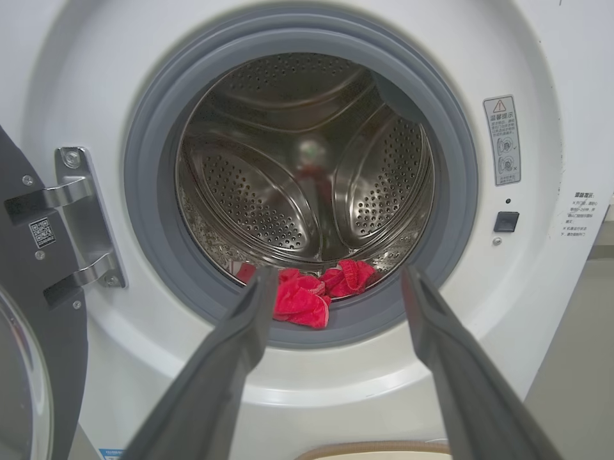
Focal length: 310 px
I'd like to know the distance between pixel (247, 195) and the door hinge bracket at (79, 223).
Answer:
about 36.3 cm
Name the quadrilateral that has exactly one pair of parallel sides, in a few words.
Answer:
A trapezoid (trapezium in British English)
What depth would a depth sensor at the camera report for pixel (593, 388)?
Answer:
about 60.0 cm
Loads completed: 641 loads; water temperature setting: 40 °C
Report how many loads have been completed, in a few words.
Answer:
641 loads
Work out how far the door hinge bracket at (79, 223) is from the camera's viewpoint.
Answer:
about 29.1 cm
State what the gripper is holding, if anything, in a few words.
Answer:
Nothing; its fingers are open
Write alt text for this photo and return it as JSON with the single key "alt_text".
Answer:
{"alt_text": "Open gripper fingers in front of a front-loading washing machine with its door open and red cloth at the drum opening"}
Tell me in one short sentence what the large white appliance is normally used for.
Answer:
It is used for washing clothes and other laundry.
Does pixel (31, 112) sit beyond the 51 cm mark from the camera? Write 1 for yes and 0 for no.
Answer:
0
